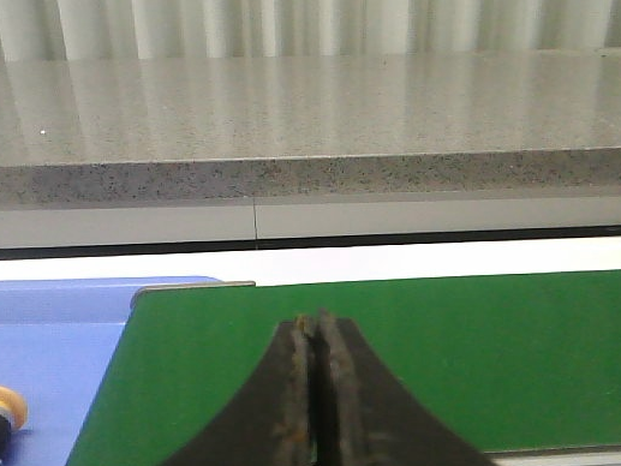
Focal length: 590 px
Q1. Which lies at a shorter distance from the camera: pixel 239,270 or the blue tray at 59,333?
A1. the blue tray at 59,333

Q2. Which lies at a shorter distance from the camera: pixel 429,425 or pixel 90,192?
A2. pixel 429,425

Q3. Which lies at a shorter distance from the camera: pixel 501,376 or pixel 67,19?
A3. pixel 501,376

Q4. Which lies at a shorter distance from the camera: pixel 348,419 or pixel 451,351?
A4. pixel 348,419

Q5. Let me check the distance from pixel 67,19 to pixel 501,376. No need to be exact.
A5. approx. 89 cm

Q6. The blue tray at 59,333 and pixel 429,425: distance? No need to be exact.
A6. approx. 41 cm

